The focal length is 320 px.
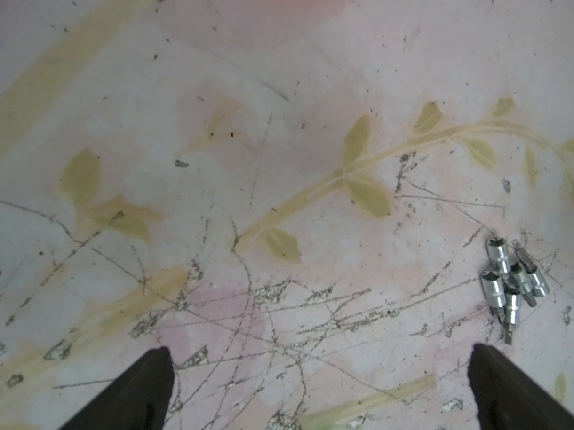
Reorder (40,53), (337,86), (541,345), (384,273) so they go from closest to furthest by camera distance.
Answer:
(40,53) < (337,86) < (384,273) < (541,345)

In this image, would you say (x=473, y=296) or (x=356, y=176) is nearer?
(x=356, y=176)

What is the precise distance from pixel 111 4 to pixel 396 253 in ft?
0.525

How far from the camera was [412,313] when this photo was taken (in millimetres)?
173

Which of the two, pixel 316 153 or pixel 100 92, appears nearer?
pixel 100 92

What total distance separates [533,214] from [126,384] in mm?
230

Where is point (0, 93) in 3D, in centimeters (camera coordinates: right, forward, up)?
(-9.5, 11.4, 3.9)

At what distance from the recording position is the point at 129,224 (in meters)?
0.130

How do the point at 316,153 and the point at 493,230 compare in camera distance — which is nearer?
the point at 316,153

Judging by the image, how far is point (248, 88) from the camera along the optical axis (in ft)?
0.441

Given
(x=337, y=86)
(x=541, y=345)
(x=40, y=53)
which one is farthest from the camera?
(x=541, y=345)

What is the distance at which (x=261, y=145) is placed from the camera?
139 millimetres

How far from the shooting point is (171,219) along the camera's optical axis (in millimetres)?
134

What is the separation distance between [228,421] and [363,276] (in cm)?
8.6

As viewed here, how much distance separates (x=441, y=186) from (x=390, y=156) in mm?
37

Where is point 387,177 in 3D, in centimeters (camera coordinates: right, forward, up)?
(5.3, 15.8, 1.8)

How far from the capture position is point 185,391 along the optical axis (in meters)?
0.145

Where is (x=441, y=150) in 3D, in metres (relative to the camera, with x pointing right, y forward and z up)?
(0.086, 0.166, 0.034)

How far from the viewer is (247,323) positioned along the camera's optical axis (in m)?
0.148

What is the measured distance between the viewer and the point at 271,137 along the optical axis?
0.140 metres

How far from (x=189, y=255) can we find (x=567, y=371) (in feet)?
0.895

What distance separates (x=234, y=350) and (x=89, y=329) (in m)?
0.056

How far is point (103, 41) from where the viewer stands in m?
0.119
